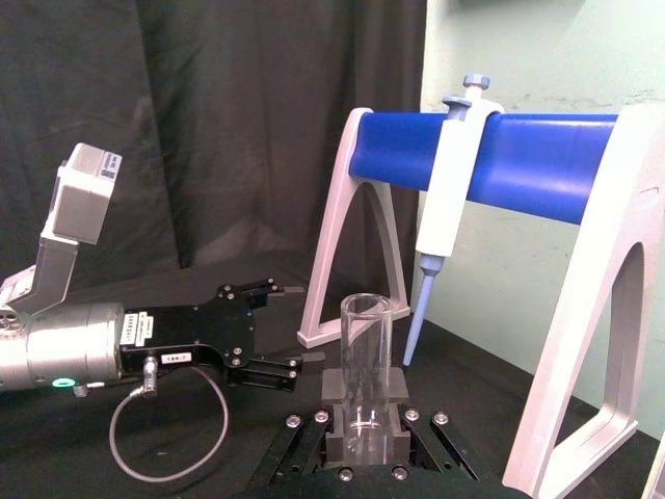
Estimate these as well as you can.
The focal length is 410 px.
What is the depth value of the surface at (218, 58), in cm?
Around 66.1 cm
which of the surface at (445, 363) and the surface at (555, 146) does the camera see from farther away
The surface at (445, 363)
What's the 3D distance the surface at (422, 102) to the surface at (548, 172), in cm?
Around 61.3 cm
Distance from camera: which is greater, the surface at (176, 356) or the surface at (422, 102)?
The surface at (422, 102)
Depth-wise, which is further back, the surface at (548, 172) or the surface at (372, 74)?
The surface at (372, 74)
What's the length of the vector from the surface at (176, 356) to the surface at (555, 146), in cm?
Around 30.3 cm
